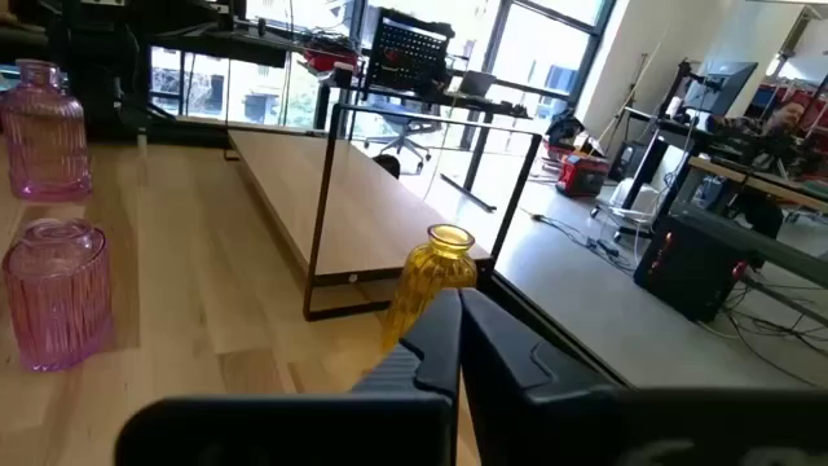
<question>If this image were projected onto a thin screen and watched from in front of the screen, would the yellow vase seen at [437, 269] appear to the right or left of the ribbed pink vase seen at [56, 263]?</question>
<answer>Right</answer>
<question>If image x increased to the left instead, would the x of the ribbed pink vase seen at [56, 263] minus the x of the yellow vase seen at [437, 269] be positive or negative?</question>
<answer>Positive</answer>
